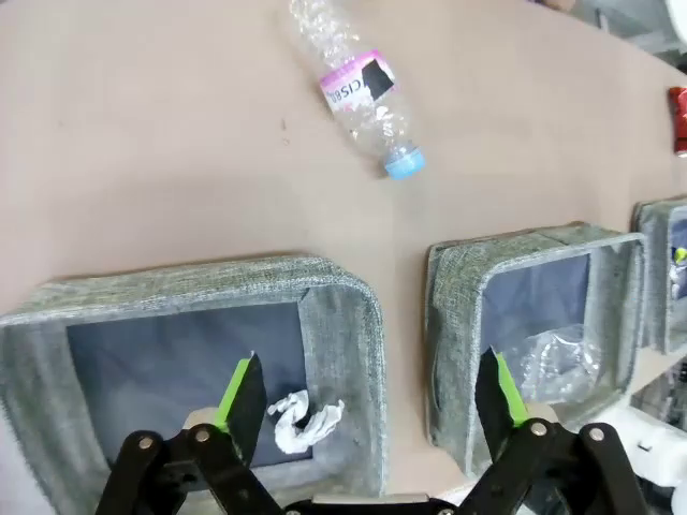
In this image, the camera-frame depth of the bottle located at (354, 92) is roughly 10.5 in.
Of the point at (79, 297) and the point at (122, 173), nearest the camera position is the point at (79, 297).
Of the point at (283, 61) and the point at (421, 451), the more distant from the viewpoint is the point at (421, 451).
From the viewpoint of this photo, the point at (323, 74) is 10.7 in away.
